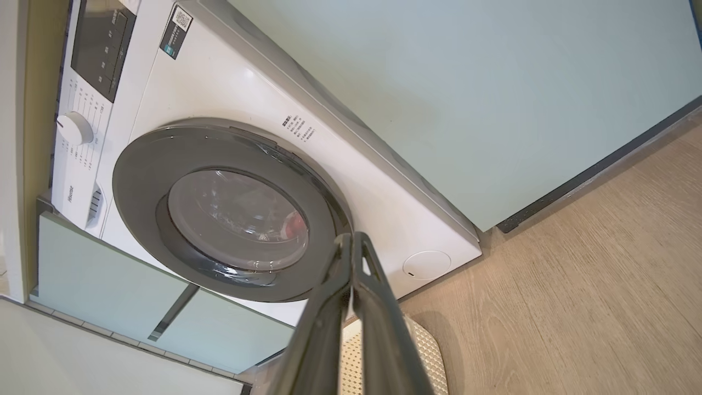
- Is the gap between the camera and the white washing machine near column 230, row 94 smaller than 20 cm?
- no
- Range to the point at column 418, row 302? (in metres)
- I'd estimate 0.693 m.
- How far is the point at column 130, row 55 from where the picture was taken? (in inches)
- The depth is 14.5 in.
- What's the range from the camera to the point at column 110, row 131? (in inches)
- Approximately 17.4 in.
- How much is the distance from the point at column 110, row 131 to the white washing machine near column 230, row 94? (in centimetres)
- I get 24.3 cm.
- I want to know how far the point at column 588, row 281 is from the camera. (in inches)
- Estimated at 17.3 in.
